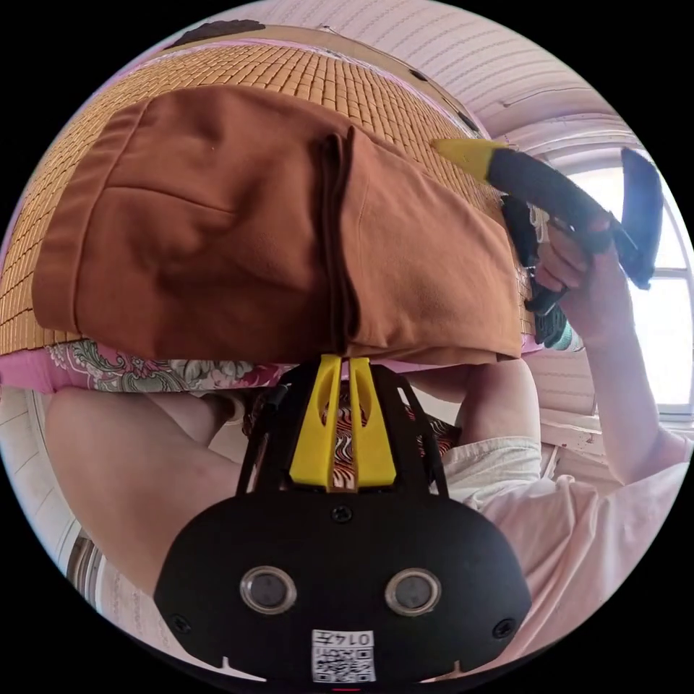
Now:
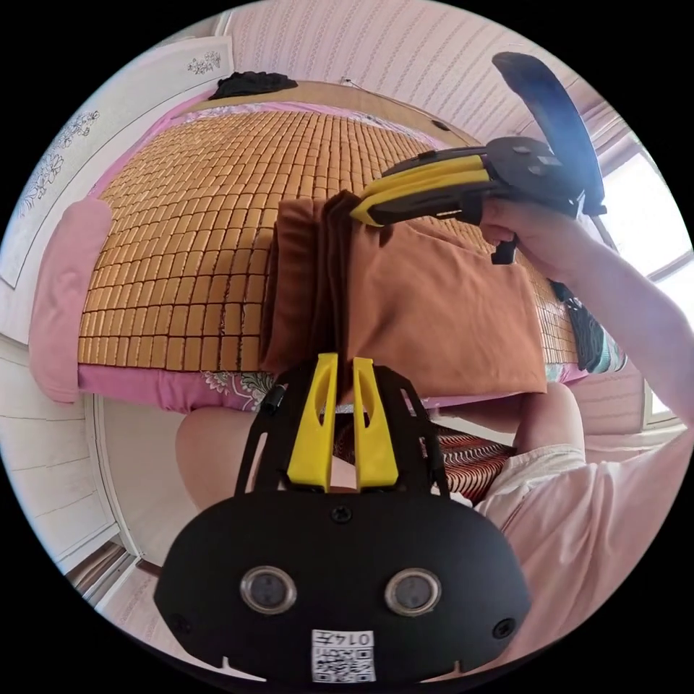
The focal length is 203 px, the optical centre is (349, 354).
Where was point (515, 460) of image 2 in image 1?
[460, 452]
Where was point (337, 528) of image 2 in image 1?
on the gripper
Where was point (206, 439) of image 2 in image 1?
[60, 428]
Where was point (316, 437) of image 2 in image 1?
moved
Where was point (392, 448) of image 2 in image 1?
on the gripper
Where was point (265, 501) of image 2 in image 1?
on the gripper
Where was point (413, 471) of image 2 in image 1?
on the gripper
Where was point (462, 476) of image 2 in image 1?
hidden
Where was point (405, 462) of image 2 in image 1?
on the gripper
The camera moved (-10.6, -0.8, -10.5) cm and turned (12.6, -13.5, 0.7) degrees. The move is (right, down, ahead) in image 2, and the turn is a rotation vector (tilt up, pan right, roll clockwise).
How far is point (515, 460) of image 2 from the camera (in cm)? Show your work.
Match in image 1: (460, 452)
Lens distortion: too large to triangulate
Depth ~ 30.6 cm
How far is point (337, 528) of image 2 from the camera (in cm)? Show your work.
Match in image 1: it moves with the camera, so can't triangulate
Depth ~ 4.2 cm
